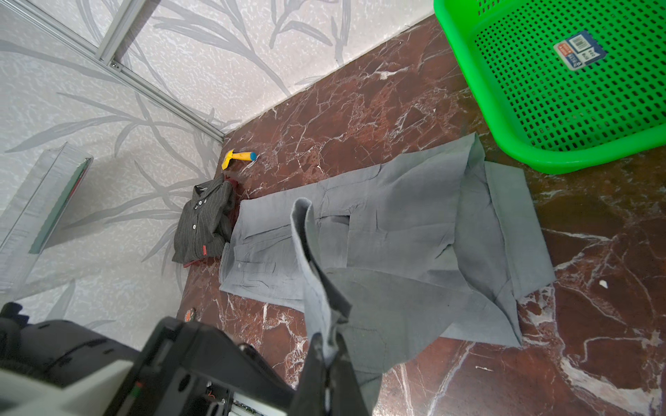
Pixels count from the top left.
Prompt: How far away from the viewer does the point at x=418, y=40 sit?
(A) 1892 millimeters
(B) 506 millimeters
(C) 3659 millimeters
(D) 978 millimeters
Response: B

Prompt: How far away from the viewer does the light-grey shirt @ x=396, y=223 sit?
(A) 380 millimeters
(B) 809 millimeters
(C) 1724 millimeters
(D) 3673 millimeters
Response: A

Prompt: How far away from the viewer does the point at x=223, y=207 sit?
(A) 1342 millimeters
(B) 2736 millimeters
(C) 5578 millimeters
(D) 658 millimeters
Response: D

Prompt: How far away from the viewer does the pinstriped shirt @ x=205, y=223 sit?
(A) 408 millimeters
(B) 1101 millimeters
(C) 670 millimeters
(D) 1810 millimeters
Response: C

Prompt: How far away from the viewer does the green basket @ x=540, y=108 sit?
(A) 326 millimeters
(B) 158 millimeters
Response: A

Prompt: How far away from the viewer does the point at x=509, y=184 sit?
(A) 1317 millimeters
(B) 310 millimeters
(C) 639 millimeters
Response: B

